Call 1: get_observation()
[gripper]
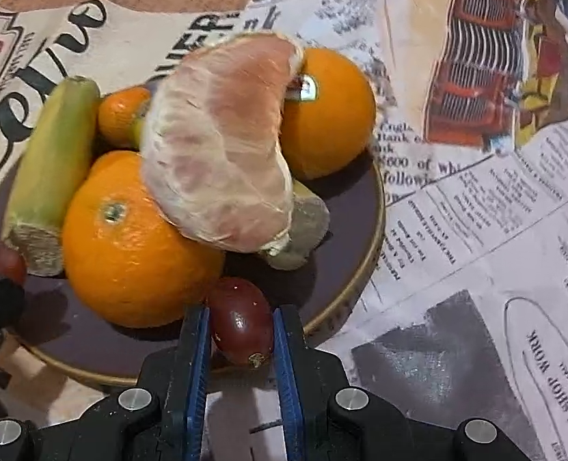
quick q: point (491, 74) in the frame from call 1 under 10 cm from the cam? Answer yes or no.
no
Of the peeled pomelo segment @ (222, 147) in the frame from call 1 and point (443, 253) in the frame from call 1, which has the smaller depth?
peeled pomelo segment @ (222, 147) in the frame from call 1
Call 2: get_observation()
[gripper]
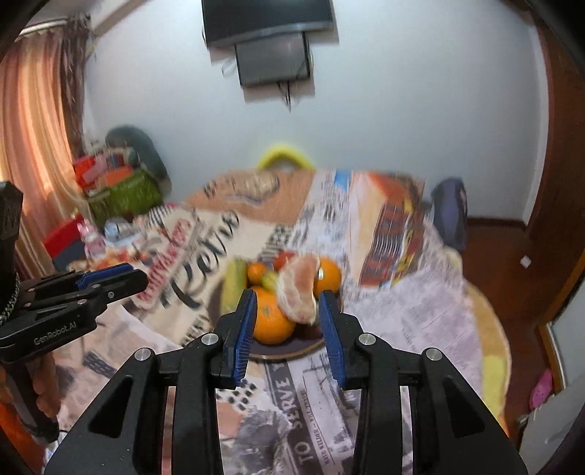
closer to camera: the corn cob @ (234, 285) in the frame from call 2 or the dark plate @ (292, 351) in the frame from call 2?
dark plate
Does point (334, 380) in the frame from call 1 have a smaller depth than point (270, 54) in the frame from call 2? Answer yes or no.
yes
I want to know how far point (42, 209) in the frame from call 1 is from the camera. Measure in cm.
15
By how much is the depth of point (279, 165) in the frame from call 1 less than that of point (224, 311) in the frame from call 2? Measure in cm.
15
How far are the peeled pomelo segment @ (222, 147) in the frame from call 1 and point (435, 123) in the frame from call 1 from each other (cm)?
15
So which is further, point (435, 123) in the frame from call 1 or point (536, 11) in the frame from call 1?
point (536, 11) in the frame from call 1
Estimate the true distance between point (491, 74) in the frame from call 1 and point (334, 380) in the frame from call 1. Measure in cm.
24
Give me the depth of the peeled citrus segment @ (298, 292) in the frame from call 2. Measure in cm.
26
